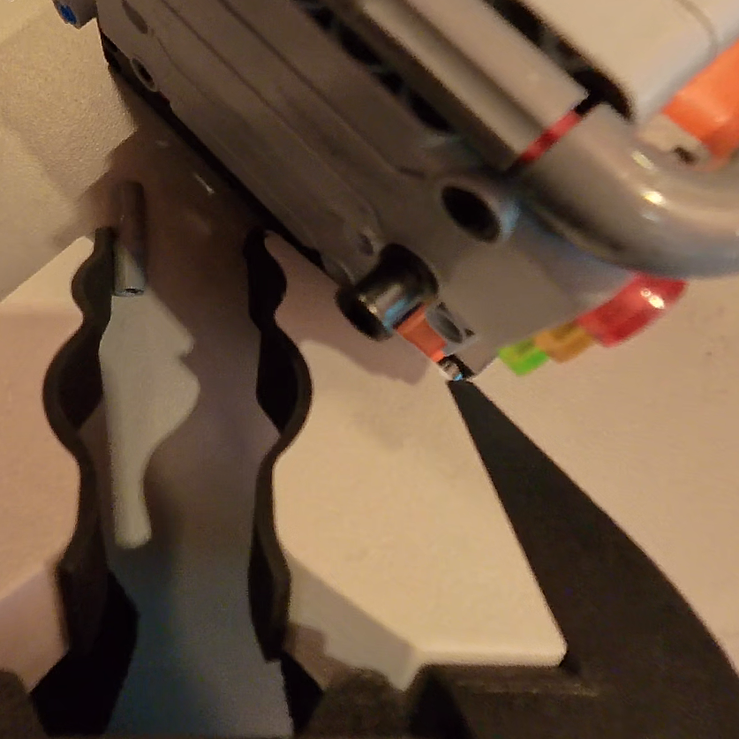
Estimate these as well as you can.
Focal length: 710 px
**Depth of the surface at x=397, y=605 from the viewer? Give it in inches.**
2.8

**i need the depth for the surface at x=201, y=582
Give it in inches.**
5.5

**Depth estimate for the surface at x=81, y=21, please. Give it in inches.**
4.8

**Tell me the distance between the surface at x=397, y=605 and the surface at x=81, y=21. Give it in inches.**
4.6

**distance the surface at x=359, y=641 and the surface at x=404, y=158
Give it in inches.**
1.8

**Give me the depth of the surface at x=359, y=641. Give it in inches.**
2.8

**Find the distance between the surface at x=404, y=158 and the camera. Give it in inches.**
2.7

